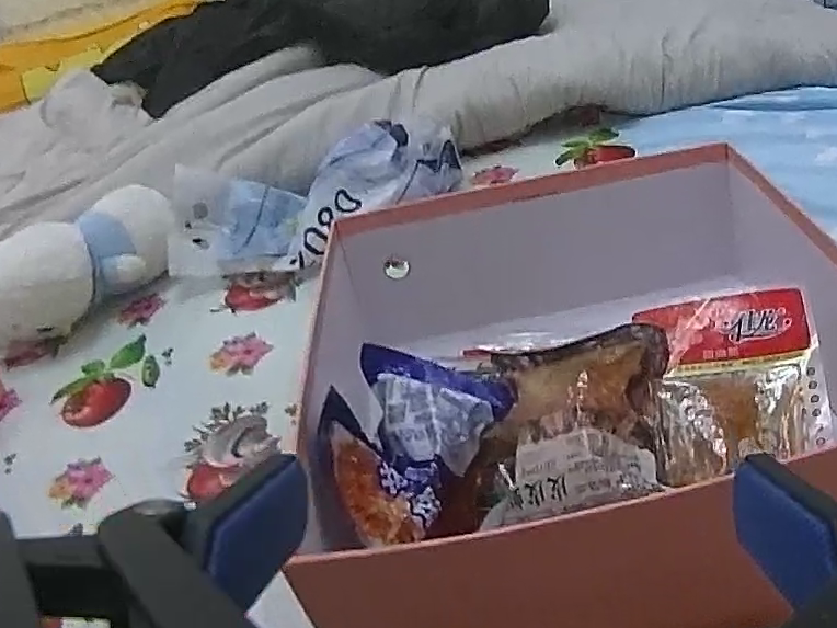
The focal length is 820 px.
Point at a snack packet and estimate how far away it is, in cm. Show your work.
Pixel: (742, 388)
Edges: (657, 398), (818, 366)
Apparent span = √((818 - 657)² + (398 - 366)²) = 164 px
Actual span ≈ 9.0 cm
Distance from the camera = focal length · actual span / apparent span = 820 · 9.0 / 164 = 45.0 cm
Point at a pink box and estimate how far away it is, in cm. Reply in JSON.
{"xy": [615, 586], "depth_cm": 31.5}
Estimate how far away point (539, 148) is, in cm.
91.8
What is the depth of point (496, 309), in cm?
62.8
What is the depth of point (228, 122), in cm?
89.9
